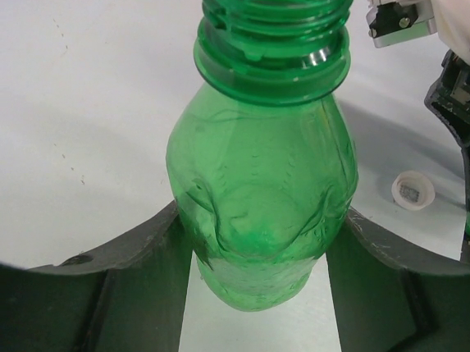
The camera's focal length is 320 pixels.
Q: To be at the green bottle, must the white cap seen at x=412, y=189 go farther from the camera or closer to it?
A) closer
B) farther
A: A) closer
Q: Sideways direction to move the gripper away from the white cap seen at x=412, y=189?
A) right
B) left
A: B) left
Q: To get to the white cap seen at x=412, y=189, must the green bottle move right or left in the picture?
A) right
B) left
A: A) right
